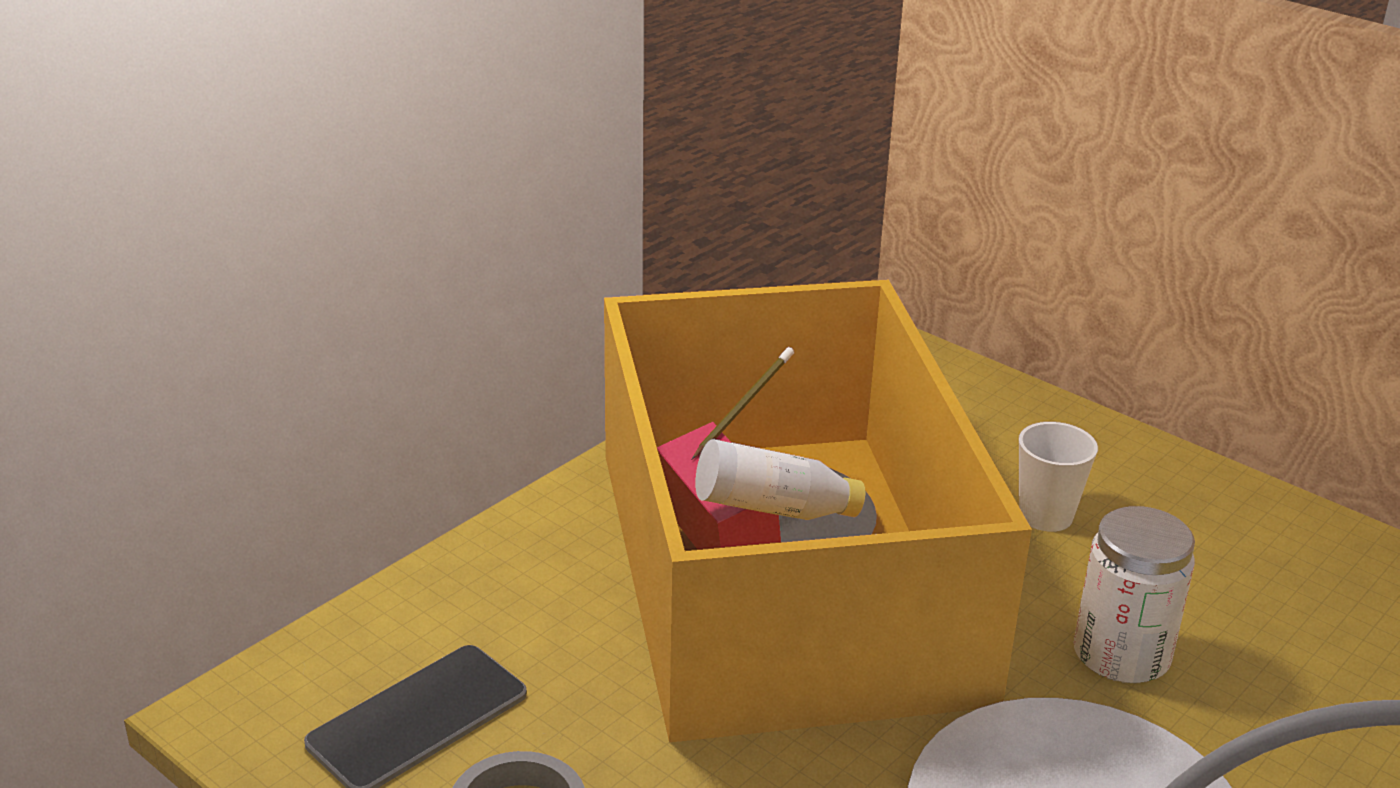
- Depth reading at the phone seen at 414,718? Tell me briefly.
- Its depth is about 1.22 m.
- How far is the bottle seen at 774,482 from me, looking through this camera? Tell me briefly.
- Maybe 1.26 m.
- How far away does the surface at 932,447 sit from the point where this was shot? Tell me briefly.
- Looks like 1.35 m.
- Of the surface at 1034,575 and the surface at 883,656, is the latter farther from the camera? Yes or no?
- No
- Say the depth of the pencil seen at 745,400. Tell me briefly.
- 1.38 m from the camera.
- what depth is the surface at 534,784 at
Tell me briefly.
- 1.17 m, roughly.
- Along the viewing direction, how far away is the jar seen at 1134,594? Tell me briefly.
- It's about 1.23 m away.
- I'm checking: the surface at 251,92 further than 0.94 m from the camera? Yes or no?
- Yes
